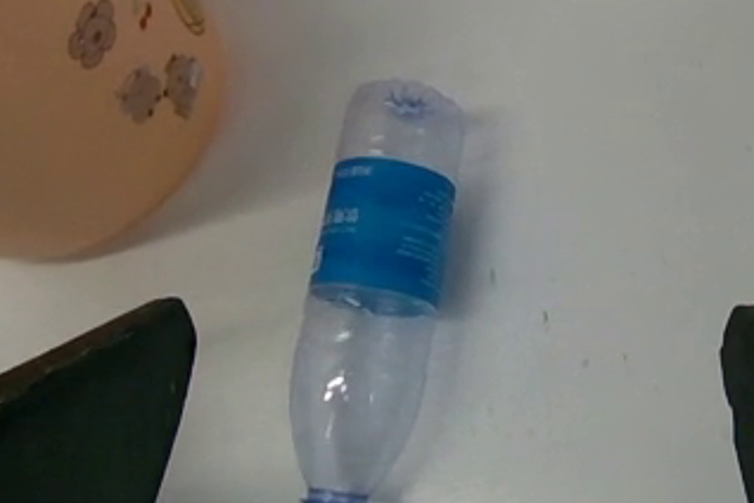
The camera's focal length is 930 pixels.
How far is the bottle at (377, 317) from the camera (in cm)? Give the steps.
Real span ≈ 6.0 cm
Edges: (306, 304), (432, 327)
Span in pixels = √((432 - 306)² + (327 - 304)²) = 128 px
Depth = focal length × real span / span in pixels = 930 × 6.0 / 128 = 43.6 cm
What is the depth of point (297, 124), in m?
0.521
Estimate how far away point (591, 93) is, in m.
0.497
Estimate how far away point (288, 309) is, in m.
0.485
